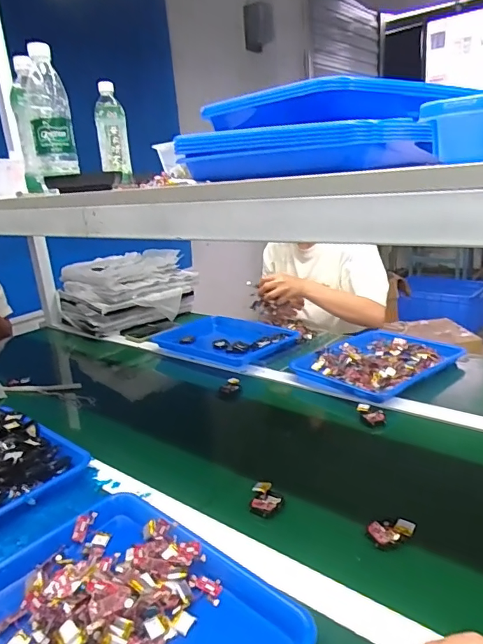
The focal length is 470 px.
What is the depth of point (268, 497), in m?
0.630
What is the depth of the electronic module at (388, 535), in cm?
56.2
